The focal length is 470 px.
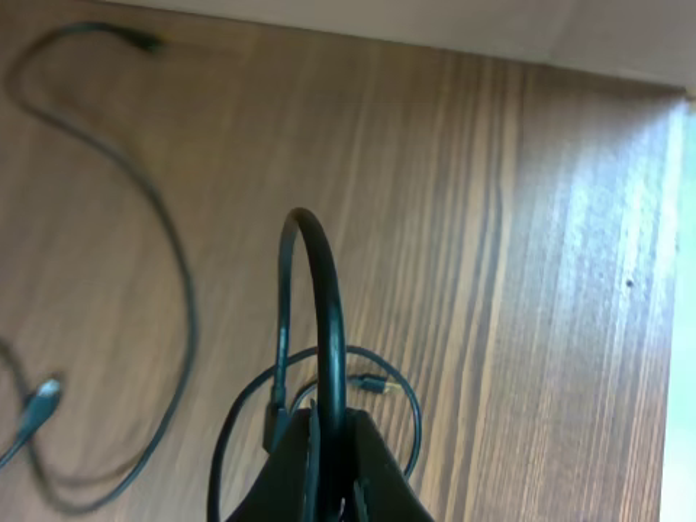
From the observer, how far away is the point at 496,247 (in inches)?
16.11

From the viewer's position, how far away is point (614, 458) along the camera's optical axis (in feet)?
1.219

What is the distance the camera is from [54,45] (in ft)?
1.531

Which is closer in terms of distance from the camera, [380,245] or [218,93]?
[380,245]

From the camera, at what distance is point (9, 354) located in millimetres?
402

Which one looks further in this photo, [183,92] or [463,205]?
[183,92]

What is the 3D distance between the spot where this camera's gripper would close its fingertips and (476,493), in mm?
327

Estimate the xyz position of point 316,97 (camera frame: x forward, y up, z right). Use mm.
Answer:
(444, 155, -30)

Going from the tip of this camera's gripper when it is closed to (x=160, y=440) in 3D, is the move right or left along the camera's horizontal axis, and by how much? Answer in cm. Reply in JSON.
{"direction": "left", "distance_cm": 15.2}

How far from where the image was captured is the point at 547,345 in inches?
15.38

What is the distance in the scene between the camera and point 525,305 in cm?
39.8

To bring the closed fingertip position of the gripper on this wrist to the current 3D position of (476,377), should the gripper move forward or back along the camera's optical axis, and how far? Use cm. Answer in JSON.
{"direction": "forward", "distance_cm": 29.2}

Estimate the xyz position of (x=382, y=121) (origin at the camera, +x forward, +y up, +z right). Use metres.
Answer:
(0.437, 0.130, 0.031)

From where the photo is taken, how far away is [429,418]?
15.00 inches

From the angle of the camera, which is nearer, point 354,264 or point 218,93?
point 354,264

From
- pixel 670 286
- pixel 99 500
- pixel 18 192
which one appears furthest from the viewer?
pixel 18 192

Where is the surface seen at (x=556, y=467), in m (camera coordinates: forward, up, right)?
(0.371, -0.162, 0.163)

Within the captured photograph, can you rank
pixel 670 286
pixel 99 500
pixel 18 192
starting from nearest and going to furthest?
1. pixel 99 500
2. pixel 670 286
3. pixel 18 192

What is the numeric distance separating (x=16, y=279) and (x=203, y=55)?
0.274 m

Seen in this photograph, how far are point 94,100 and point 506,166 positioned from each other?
1.308ft

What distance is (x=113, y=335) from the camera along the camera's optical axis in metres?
0.402

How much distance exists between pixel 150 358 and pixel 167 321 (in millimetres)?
35

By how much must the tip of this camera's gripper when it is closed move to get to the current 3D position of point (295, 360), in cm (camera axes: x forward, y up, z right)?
(29.6, -4.8, -4.1)

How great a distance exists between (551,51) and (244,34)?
0.291m

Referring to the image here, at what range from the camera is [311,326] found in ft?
1.306

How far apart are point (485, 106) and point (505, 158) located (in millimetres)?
54

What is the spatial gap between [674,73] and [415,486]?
1.380ft
